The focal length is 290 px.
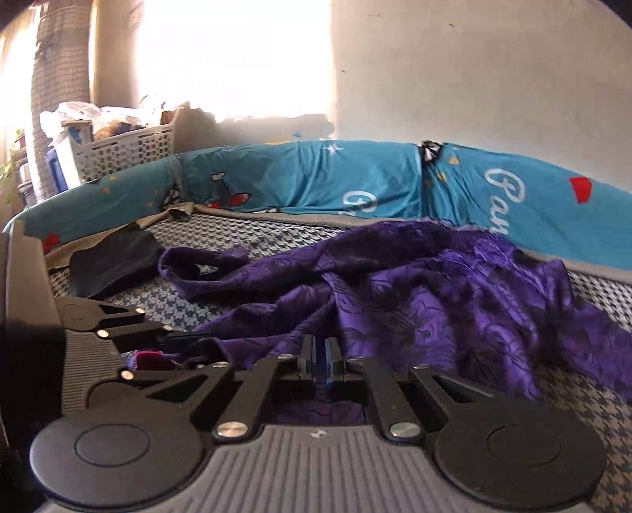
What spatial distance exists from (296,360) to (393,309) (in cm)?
27.1

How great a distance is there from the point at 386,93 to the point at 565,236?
1.582 feet

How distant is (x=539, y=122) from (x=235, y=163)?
2.424 feet

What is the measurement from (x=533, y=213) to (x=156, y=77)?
4.169 ft

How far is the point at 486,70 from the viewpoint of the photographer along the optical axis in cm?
42.7

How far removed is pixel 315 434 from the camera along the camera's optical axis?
55mm

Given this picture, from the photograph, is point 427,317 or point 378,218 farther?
point 378,218

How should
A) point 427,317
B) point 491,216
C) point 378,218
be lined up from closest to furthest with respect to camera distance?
point 427,317 → point 491,216 → point 378,218

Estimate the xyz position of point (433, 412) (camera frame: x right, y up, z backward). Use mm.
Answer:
(30, -35, -65)

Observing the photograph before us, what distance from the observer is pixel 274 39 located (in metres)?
0.595

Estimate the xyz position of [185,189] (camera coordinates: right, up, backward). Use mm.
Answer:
(-395, 255, -800)

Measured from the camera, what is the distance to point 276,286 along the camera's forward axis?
1.174ft

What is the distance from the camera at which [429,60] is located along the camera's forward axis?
0.476 m

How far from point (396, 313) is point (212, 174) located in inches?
25.55

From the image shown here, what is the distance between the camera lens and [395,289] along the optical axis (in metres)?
0.358

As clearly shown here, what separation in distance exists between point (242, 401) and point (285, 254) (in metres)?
0.331

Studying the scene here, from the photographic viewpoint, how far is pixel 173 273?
0.343 metres

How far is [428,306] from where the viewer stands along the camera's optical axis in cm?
32.3

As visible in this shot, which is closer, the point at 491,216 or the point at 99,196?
the point at 491,216

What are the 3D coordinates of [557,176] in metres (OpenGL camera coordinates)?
(0.458, 0.185, -0.400)

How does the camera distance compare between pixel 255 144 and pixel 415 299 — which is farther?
pixel 255 144

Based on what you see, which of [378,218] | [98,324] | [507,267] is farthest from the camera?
[378,218]

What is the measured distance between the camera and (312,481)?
0.042 metres
